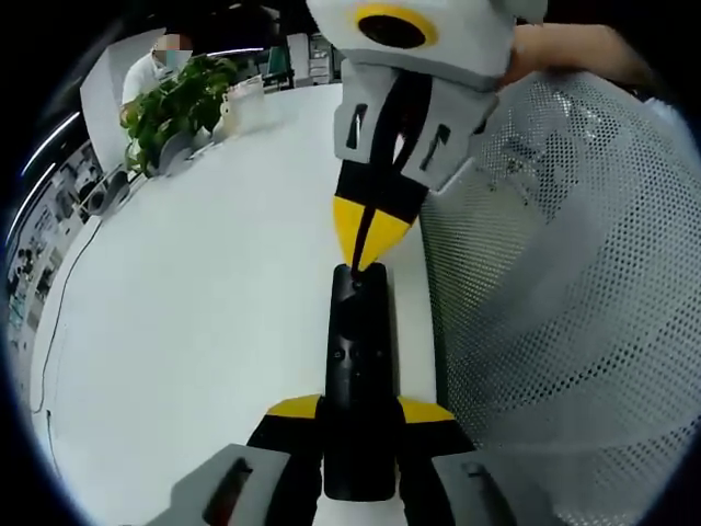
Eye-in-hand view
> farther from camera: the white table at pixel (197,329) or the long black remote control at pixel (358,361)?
the white table
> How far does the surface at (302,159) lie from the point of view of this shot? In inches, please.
11.9 inches
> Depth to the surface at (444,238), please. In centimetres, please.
19.5 centimetres
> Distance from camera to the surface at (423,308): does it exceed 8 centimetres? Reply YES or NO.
YES
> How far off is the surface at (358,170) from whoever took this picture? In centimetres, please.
12.0 centimetres
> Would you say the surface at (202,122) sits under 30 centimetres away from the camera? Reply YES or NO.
NO
